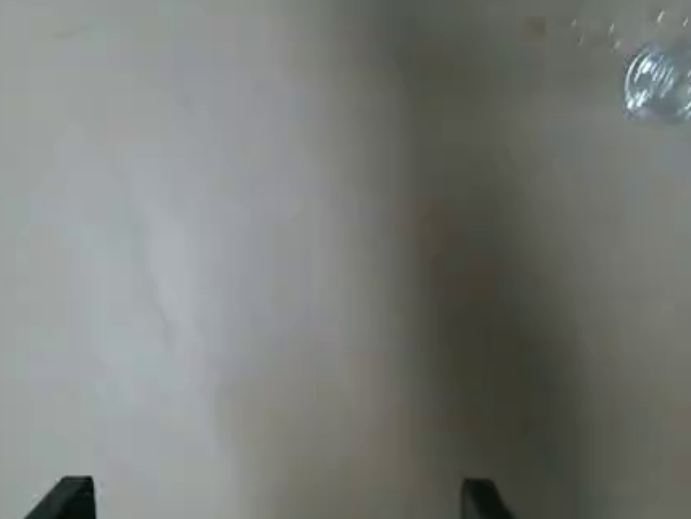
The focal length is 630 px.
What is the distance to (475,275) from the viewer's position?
0.51 m

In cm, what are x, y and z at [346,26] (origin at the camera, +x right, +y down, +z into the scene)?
(0.0, -16.8, 46.1)

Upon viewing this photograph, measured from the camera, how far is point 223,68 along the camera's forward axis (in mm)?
464

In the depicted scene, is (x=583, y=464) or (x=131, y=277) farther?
(x=583, y=464)

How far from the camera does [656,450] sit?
1.810 ft

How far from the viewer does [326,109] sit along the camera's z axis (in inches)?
18.66

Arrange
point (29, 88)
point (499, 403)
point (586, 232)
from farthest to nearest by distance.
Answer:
point (499, 403) > point (586, 232) > point (29, 88)

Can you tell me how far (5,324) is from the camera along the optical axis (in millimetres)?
506

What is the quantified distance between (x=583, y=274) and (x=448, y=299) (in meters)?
0.11

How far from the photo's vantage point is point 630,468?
555mm

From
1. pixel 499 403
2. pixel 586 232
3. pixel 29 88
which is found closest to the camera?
pixel 29 88

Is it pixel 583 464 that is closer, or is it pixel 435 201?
pixel 435 201

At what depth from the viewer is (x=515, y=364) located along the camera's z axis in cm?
52.8

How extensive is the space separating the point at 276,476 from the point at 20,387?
0.23 m

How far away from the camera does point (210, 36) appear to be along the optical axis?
459mm

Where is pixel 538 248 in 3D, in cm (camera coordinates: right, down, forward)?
(15.3, -0.9, 50.5)

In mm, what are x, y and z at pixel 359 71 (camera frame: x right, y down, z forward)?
(10, -138, 468)

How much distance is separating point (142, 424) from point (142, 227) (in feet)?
0.57

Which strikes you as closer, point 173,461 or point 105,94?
point 105,94

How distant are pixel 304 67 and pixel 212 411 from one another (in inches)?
11.50

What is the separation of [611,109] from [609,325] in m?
0.17

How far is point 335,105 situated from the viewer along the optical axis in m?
0.47

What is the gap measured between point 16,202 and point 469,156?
0.35m
